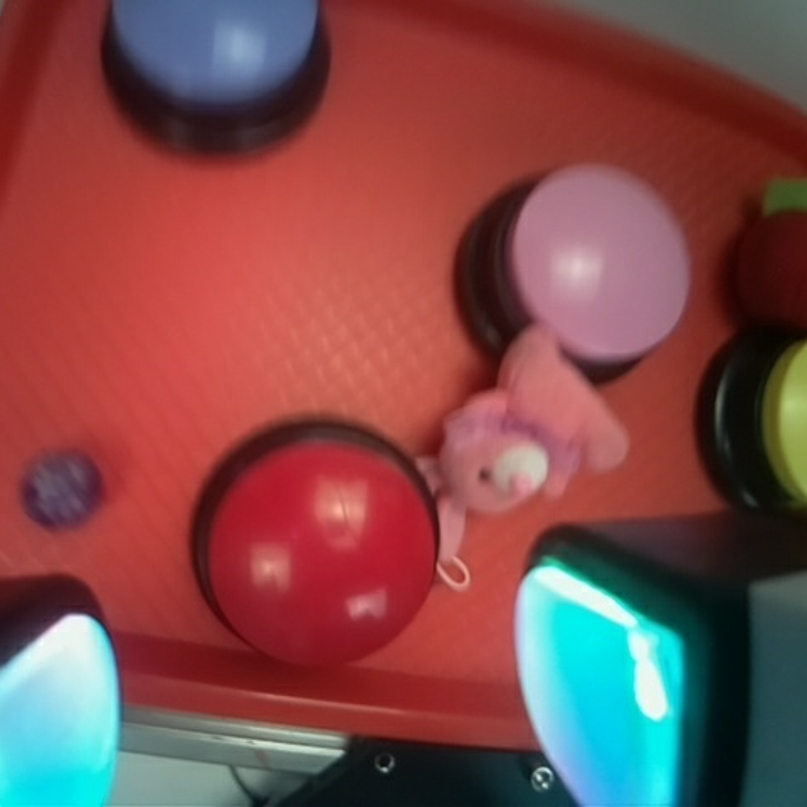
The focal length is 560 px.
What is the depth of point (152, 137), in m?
0.200
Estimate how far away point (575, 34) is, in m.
0.217
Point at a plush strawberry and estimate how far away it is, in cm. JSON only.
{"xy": [792, 259], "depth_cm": 20.3}
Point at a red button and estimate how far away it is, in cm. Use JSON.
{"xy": [318, 547], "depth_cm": 15.9}
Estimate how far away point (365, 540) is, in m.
0.161
